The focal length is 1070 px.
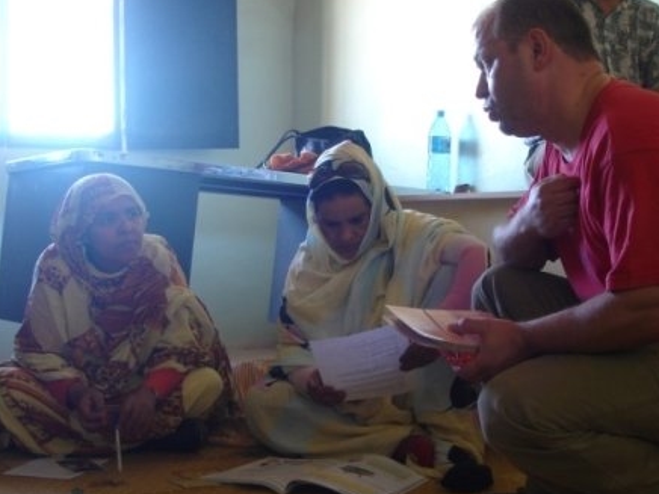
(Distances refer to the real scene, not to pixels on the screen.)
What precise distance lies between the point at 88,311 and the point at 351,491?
96 cm

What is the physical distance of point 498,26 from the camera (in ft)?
5.59

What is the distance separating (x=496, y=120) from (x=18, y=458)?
1512 millimetres

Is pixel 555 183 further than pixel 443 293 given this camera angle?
No

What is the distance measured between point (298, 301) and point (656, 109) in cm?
128

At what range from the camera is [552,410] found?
162cm

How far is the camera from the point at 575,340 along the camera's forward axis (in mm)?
1615

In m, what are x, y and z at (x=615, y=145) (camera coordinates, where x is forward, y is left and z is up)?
(1.55, -0.42, 0.15)

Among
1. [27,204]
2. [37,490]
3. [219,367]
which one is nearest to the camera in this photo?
[37,490]

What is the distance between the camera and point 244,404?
2.66m

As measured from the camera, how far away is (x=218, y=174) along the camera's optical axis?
3593 mm

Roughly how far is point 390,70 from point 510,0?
2.90 m

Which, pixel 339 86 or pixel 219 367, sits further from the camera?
pixel 339 86

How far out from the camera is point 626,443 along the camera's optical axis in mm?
1632

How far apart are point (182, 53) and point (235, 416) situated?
2.42 m

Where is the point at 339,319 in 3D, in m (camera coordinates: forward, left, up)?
(2.64, -0.02, -0.18)

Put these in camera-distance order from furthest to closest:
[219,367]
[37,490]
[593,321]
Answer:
[219,367] → [37,490] → [593,321]

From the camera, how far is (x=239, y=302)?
5037 millimetres

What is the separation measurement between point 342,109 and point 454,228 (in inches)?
97.1

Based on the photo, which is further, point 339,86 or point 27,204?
point 339,86

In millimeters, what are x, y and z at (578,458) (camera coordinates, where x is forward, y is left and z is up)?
(1638, -382, -325)

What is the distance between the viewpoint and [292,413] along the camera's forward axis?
255 centimetres

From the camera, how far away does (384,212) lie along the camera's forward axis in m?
2.62
